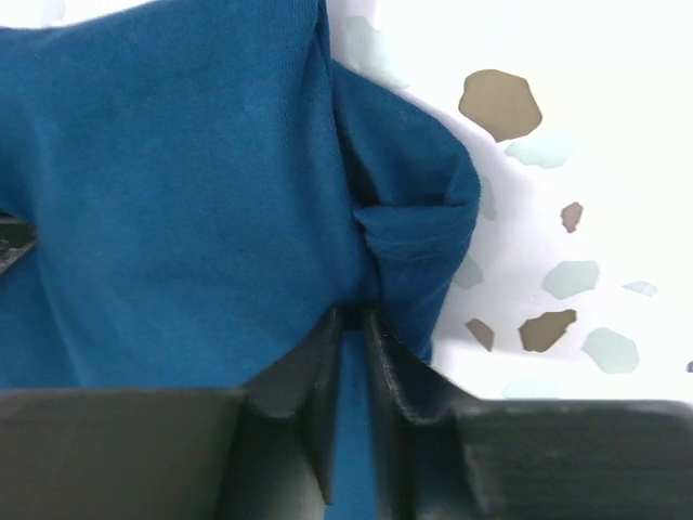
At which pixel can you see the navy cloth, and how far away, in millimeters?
(218, 183), 131 millimeters

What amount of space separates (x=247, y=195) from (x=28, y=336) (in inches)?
5.25

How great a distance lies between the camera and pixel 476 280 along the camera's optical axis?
134 mm

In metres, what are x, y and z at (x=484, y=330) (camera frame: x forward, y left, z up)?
(0.142, -0.043, -0.021)

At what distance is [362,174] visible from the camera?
120 mm

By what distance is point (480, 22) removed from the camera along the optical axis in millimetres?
100

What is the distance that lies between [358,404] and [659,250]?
10.6cm

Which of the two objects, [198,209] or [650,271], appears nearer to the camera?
[650,271]

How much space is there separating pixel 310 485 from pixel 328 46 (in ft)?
0.331

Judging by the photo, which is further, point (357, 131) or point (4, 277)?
point (4, 277)

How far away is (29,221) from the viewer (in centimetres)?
17.2

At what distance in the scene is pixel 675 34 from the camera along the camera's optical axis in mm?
89

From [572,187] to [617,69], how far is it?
0.094 feet

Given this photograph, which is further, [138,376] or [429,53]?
[138,376]

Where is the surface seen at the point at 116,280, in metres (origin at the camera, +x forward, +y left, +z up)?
(0.159, 0.090, -0.005)

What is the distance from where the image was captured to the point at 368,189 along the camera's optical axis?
0.122 m

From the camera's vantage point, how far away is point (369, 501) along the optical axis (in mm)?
174

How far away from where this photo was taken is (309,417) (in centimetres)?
6.4
